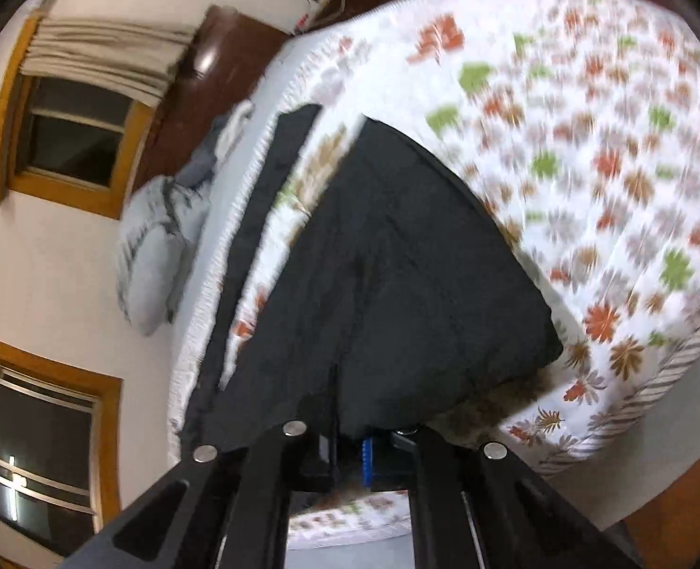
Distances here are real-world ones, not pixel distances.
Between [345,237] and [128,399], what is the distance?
2.115 meters

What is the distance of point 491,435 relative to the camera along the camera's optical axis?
9.1 cm

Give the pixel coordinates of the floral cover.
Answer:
(608, 164)

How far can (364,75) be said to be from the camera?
0.242 meters

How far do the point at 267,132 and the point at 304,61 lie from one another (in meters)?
0.204

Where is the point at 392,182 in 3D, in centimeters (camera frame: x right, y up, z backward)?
(2.3, 5.5, -15.0)

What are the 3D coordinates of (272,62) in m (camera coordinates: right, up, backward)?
(-0.451, 1.322, -1.302)

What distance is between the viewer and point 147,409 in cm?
148.7

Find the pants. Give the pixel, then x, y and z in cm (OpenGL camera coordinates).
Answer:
(386,282), at (1.8, 0.1, -13.9)

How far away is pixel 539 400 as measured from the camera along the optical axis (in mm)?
79

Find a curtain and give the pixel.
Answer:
(107, 60)

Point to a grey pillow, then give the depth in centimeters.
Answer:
(159, 240), 110.1 centimeters

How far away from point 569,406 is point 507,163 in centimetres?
9.9

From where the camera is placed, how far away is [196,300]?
948 mm

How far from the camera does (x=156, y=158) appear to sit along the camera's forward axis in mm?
1544

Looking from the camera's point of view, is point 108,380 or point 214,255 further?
point 108,380

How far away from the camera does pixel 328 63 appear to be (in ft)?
1.267

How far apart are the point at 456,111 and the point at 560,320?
123 millimetres

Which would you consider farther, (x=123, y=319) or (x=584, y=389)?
(x=123, y=319)

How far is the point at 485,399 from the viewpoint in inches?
3.79

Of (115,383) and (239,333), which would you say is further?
(115,383)
